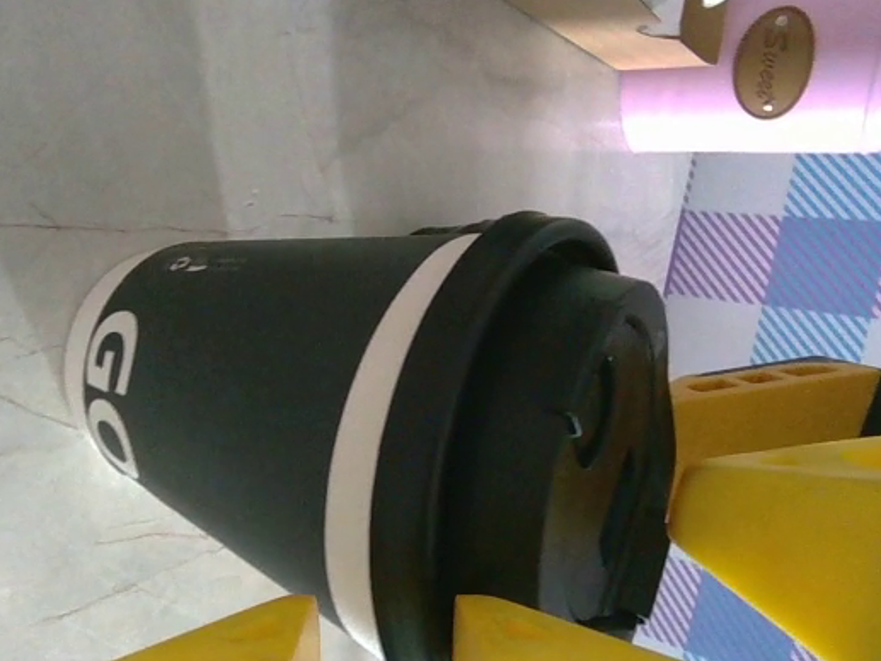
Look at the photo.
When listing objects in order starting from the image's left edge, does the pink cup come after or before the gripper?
after
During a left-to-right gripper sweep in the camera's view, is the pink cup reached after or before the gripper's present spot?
after
